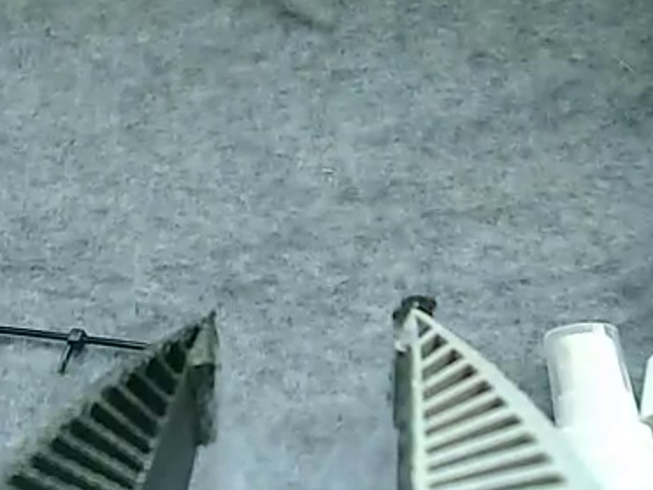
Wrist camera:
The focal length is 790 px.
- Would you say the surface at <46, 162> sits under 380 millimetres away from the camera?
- Yes
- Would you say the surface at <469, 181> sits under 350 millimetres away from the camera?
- Yes
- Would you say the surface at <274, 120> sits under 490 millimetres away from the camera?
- Yes
